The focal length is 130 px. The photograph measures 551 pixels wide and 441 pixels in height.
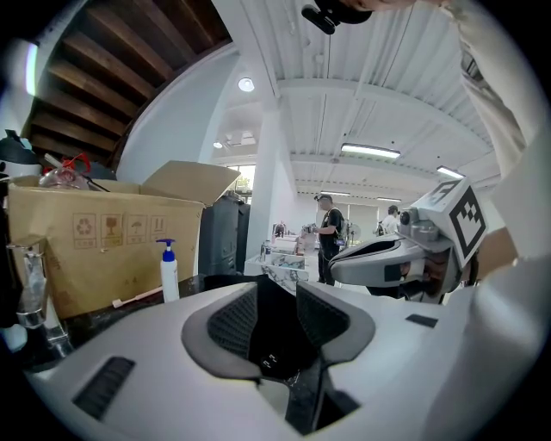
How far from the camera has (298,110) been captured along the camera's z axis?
1656 millimetres

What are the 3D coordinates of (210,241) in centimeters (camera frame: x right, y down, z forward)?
(-48.0, 15.7, 90.0)

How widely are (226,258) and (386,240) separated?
1.113m

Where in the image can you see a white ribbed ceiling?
(344, 94)

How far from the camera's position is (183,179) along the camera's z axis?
54.0cm

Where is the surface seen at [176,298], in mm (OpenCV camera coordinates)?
(-250, 197, 252)

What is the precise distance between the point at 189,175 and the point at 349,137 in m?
2.690

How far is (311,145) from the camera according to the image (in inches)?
98.76

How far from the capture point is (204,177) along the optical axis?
550mm

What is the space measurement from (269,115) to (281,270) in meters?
1.826

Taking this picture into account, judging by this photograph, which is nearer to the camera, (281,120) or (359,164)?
(281,120)

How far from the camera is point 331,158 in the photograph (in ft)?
8.557

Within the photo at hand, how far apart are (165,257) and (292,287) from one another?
0.754 metres

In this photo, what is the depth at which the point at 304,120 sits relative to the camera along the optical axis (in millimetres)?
1847

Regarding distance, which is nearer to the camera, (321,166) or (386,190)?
(321,166)

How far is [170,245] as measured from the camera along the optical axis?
0.881 feet

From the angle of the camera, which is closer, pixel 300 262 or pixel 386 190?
pixel 300 262

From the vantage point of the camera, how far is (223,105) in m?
0.717
